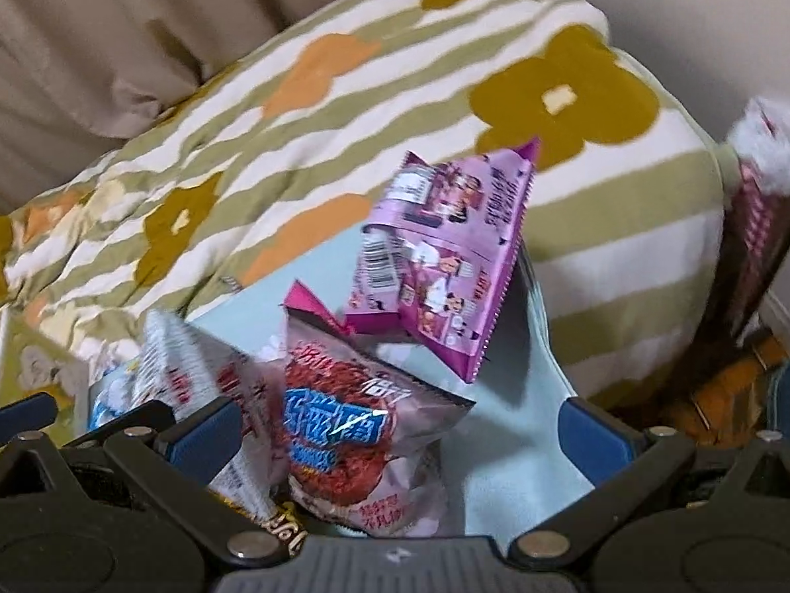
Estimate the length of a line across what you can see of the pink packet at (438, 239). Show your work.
True size ≈ 7.7 cm
Endpoints: (368, 217), (513, 264)
Size in pixels = √((513 - 368)² + (264 - 217)²) = 152 px
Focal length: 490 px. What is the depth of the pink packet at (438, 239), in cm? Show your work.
Depth = focal length × true size / size in pixels = 490 × 7.7 / 152 = 24.8 cm
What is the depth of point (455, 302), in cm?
22.9
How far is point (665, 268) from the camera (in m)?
0.495
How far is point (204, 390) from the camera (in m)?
0.215
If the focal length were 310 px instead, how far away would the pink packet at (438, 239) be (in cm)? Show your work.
Depth = focal length × true size / size in pixels = 310 × 7.7 / 152 = 15.7 cm
